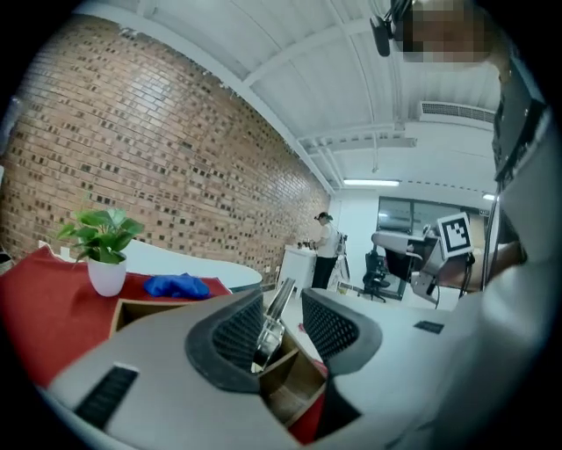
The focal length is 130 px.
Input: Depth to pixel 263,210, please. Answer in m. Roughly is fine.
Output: 2.03
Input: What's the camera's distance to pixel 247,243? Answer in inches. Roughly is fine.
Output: 73
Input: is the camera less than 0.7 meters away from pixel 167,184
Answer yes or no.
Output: no
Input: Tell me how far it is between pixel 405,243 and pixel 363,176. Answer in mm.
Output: 4212
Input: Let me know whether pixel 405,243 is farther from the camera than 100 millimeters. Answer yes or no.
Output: yes
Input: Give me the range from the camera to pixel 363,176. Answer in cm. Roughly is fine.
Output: 350
